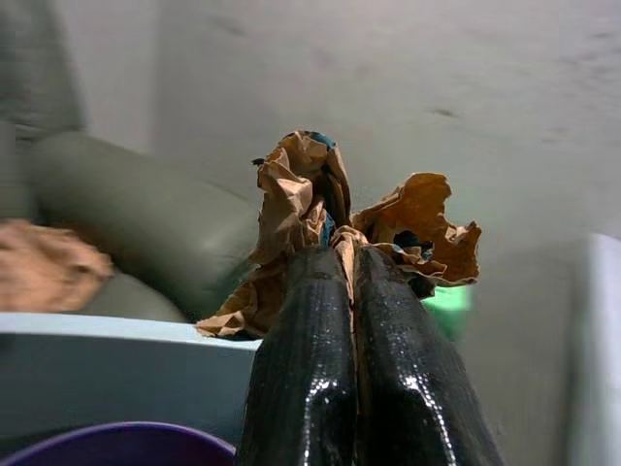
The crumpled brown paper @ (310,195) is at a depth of 4.8 in.
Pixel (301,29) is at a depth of 38.6 in.
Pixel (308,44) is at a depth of 38.6 in.
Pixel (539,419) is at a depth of 35.0 in.
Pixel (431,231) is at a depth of 4.7 in.
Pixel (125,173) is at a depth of 32.1 in.
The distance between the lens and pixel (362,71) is 36.2 in.
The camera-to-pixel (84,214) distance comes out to 31.1 in.
